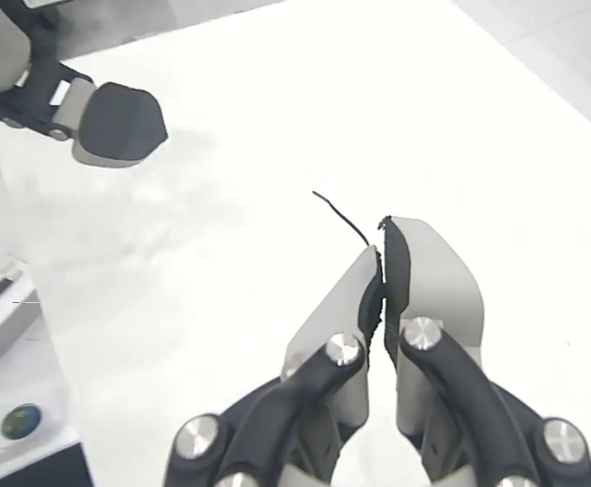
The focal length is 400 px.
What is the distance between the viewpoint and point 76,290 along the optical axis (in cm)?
36.8

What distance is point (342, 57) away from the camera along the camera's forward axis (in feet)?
1.549

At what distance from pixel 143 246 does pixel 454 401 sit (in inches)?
13.95

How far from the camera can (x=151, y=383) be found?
0.322m

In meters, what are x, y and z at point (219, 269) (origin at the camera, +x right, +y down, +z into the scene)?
(-0.060, 0.023, 0.361)

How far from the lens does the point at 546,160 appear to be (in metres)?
0.362

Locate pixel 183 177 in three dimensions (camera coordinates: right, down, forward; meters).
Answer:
(-0.103, -0.066, 0.414)

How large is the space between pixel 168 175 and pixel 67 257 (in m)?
0.113

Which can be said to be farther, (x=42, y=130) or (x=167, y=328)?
(x=167, y=328)

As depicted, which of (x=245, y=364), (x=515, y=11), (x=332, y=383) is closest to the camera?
(x=332, y=383)

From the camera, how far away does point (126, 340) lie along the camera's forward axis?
34.1 centimetres

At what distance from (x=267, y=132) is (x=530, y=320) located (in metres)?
0.329

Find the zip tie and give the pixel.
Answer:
(340, 214)

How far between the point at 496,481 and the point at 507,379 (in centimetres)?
27.7

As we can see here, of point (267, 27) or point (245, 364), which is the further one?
point (267, 27)

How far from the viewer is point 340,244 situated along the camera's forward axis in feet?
1.162

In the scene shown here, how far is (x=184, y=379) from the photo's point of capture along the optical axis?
1.046 feet

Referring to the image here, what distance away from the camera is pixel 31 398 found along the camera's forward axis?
2.230 feet
